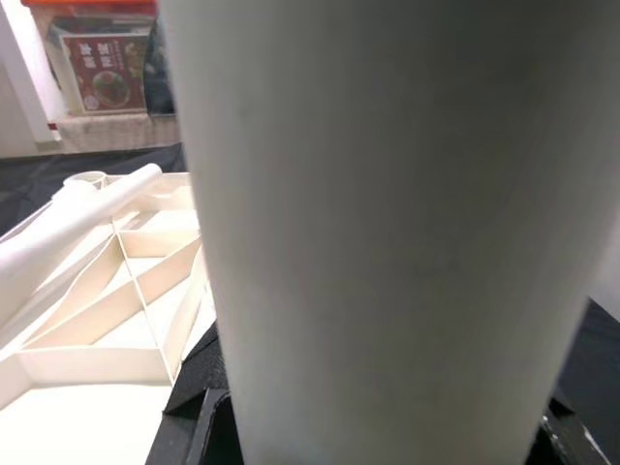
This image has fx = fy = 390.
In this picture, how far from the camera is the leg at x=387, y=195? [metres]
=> I'd estimate 0.045 metres.
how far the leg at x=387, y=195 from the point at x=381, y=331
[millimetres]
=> ~18 millimetres
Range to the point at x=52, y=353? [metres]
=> Close to 0.277 metres.
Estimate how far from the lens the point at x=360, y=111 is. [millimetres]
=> Looks like 43 millimetres.
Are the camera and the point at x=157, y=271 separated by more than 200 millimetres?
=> yes
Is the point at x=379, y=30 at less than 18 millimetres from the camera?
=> no
